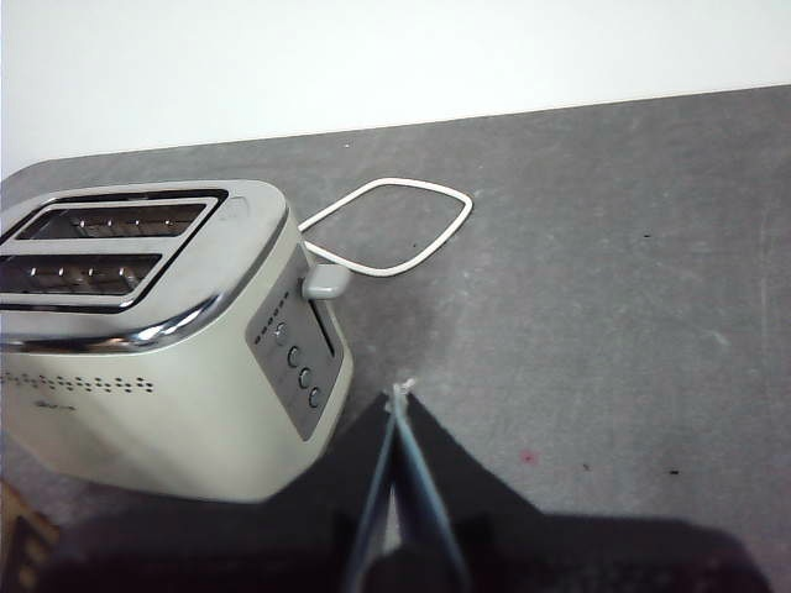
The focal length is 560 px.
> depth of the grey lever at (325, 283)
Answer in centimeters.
34.8cm
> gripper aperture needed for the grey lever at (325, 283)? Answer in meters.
0.029m
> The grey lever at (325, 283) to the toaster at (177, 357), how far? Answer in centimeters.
10.1cm
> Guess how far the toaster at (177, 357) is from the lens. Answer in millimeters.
282mm
